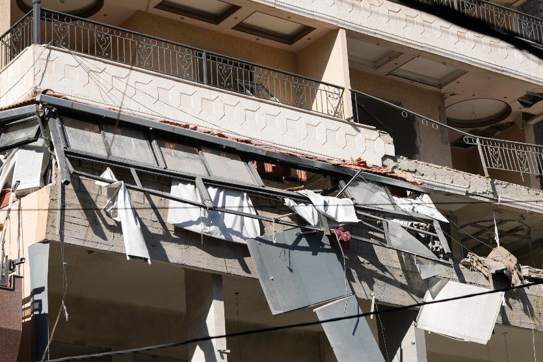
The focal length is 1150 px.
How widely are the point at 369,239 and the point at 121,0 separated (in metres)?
7.41

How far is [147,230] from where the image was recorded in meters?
16.6

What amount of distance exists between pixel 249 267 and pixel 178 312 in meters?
3.20

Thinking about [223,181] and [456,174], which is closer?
[223,181]

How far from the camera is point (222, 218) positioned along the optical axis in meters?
17.4

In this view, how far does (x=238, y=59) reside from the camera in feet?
73.2

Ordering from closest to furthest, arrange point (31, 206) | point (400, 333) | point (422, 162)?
point (31, 206) < point (400, 333) < point (422, 162)

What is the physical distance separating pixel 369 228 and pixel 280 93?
5443 millimetres

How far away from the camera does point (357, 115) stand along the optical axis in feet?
83.1

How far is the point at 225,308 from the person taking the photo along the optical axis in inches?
798

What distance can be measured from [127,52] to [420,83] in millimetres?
8039

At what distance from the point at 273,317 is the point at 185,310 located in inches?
75.4

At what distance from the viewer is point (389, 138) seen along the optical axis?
23352 mm

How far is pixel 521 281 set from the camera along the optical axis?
21.4 m

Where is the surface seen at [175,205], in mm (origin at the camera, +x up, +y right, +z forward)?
(-355, -1419, 17044)

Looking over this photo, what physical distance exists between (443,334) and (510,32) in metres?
14.3

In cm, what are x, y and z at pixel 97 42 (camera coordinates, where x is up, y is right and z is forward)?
(276, -346, 2308)

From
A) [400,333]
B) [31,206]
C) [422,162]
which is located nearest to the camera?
[31,206]

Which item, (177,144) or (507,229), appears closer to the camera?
(177,144)

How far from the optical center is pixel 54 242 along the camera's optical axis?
15774 millimetres

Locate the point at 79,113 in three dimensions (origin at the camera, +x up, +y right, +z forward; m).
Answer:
(1.00, -2.84, 17.13)

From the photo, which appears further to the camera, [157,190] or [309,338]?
[309,338]

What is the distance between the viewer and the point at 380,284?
1930 cm
